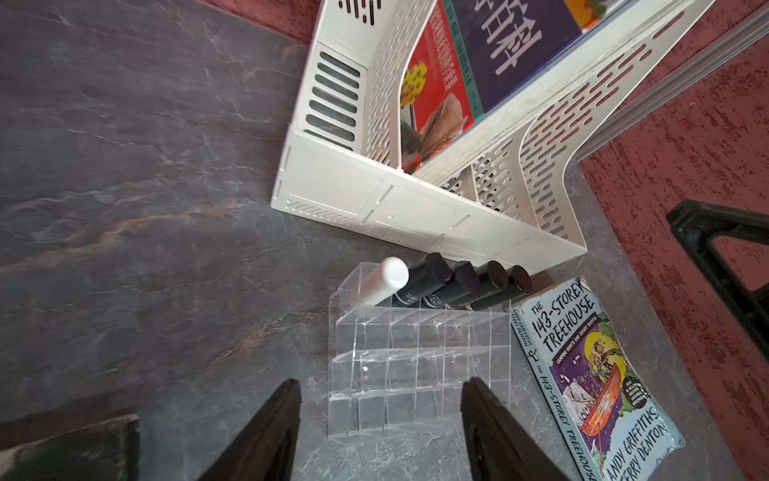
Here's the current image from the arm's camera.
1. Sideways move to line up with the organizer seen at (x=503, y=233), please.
Should be 12.0 cm to the right.
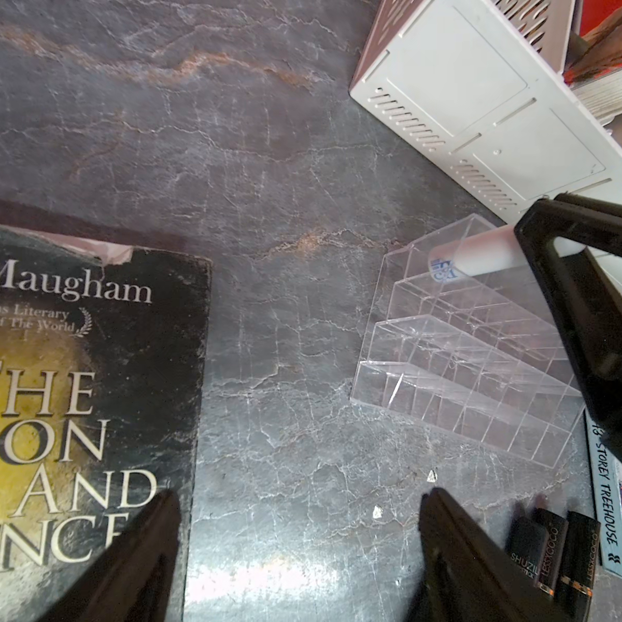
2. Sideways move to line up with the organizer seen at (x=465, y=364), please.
Should be 12.1 cm to the right.
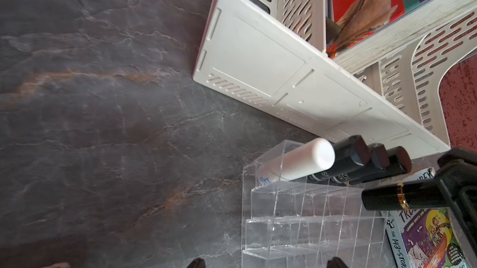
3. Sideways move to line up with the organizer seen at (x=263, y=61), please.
Should be 0.2 cm to the left.
